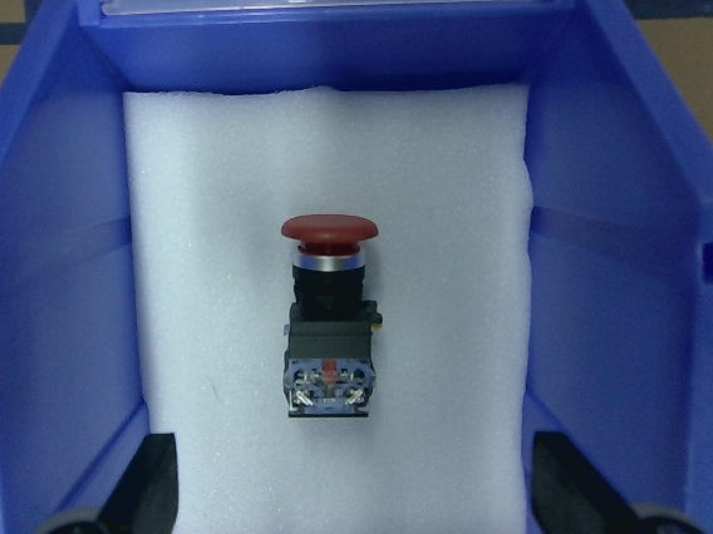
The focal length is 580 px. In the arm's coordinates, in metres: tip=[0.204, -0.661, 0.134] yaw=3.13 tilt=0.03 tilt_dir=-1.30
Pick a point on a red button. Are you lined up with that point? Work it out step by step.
Red button: pixel (324, 233)
Where the gripper would land: (349, 368)
Offset right in the picture ≈ -0.009 m
Offset up in the picture ≈ 0.053 m
Picture right, in the arm's axes = (cos(yaw), sin(yaw)) = (cos(3.13), sin(3.13)) = (-1.000, 0.012)
Picture up, in the arm's axes = (-sin(yaw), cos(yaw)) = (-0.012, -1.000)
Move = offset right × picture right + offset up × picture up = -0.009 × (-1.000, 0.012) + 0.053 × (-0.012, -1.000) = (0.008, -0.053) m
Target = tip + move = (0.204, -0.661) + (0.008, -0.053) = (0.212, -0.714) m
Distance to move = √(0.008² + (-0.053)²) = 0.054 m
Lined up (within 0.02 m)? 0.054 ≥ 0.02, so no
